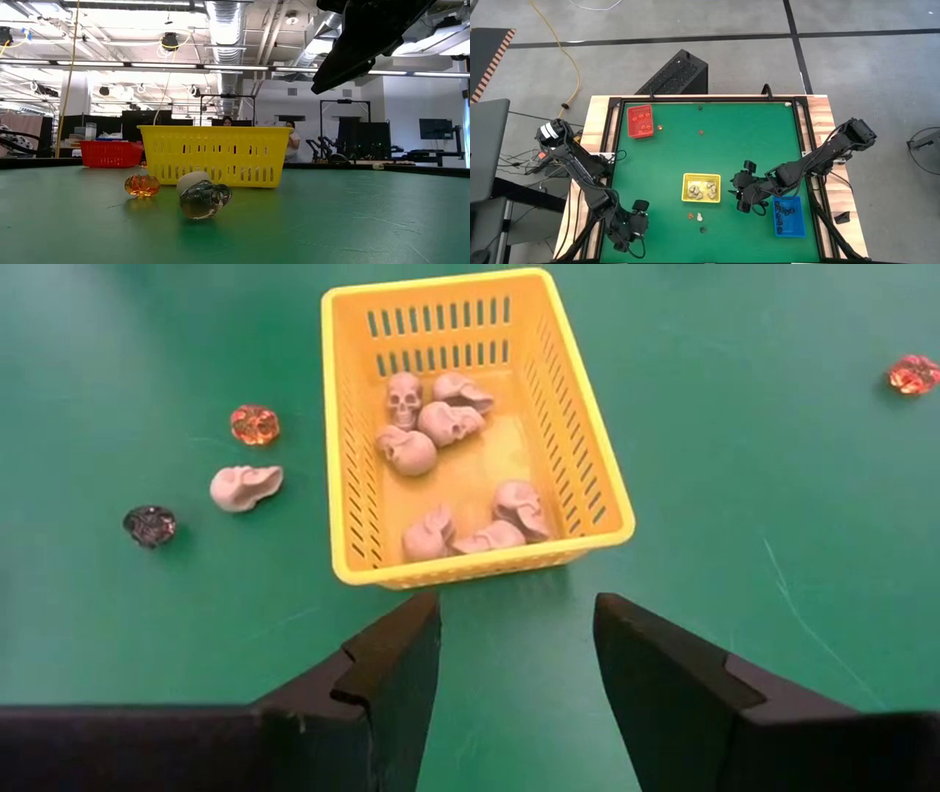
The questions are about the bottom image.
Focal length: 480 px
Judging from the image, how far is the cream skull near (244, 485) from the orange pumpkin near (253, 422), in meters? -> 0.041
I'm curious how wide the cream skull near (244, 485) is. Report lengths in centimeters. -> 2.2
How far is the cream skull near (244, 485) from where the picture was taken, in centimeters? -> 23.1
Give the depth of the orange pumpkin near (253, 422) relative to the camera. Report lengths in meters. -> 0.251
